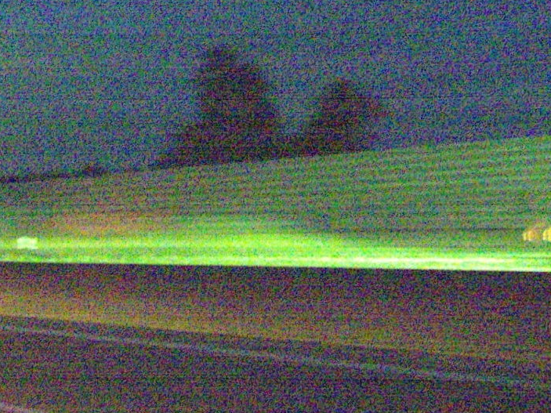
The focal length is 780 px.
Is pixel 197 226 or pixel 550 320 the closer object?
pixel 550 320

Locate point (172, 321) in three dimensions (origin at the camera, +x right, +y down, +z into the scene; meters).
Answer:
(-1.57, 1.69, 11.68)

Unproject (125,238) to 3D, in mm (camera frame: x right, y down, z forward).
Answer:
(-7600, 1561, 38798)

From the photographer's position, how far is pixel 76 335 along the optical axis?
11.4 m

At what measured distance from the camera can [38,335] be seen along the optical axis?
11507 millimetres

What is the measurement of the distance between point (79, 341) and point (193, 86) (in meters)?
53.0

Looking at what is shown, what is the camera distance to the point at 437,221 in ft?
98.7

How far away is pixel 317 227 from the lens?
32.8 metres

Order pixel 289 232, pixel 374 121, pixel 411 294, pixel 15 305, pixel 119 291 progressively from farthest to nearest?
pixel 374 121, pixel 289 232, pixel 15 305, pixel 119 291, pixel 411 294

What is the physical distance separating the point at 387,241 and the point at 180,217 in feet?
34.6

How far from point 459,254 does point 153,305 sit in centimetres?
1811

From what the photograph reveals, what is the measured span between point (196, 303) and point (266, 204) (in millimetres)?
22575

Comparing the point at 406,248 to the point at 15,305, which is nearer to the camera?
the point at 15,305

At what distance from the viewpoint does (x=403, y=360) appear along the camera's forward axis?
921cm

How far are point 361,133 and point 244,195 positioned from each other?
23297mm

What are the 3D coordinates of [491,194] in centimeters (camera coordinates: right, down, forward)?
(745, -37, 2901)

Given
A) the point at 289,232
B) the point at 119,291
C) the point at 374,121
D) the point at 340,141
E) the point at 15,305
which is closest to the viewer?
the point at 119,291

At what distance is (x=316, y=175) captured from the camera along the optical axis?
32843mm

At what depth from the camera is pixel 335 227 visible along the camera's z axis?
32.3m

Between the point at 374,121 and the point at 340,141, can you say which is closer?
the point at 340,141

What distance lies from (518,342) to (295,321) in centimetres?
286

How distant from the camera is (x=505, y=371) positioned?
840 centimetres

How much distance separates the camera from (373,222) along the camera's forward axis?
31452 mm
